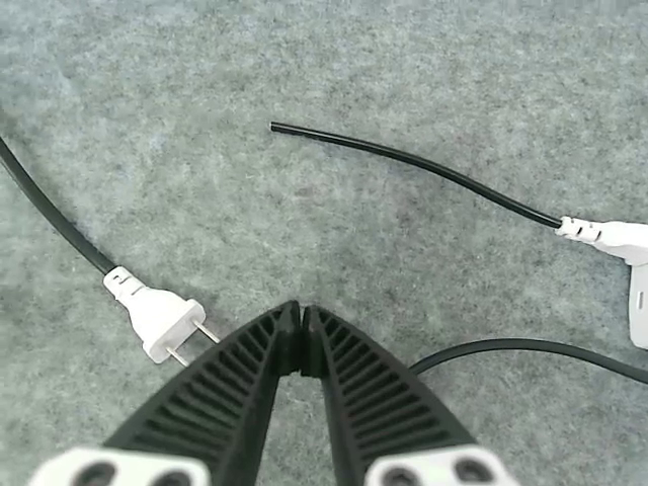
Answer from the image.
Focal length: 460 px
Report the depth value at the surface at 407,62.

approximately 219 mm

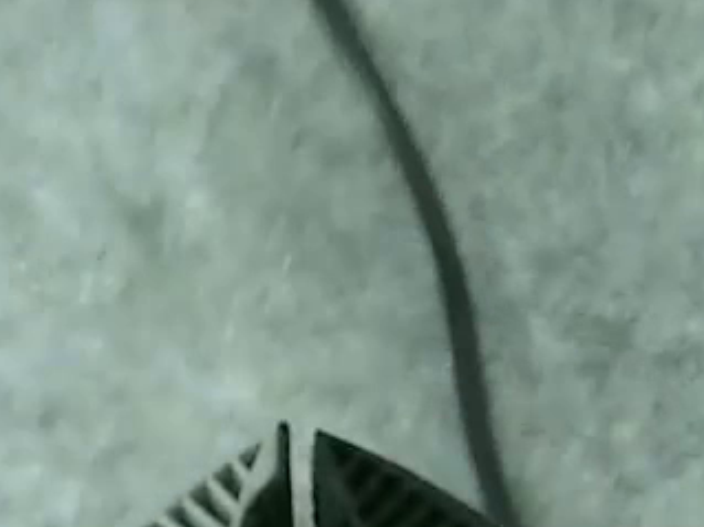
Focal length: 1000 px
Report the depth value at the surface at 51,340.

approximately 168 mm

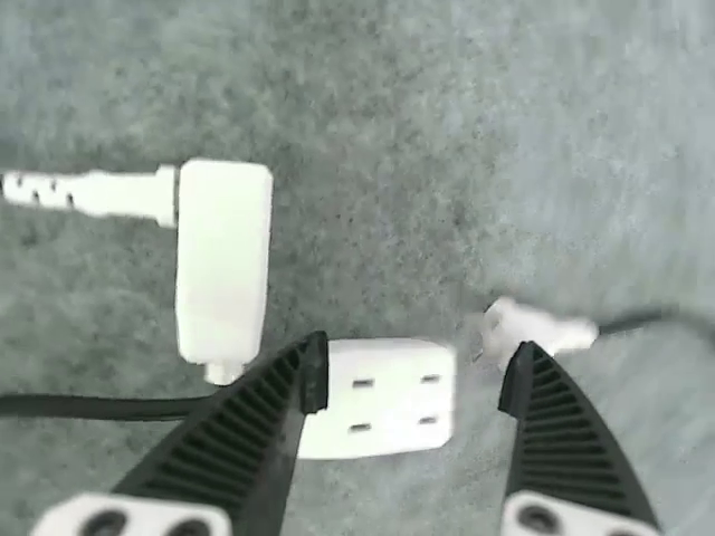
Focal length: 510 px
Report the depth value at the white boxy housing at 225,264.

approximately 129 mm

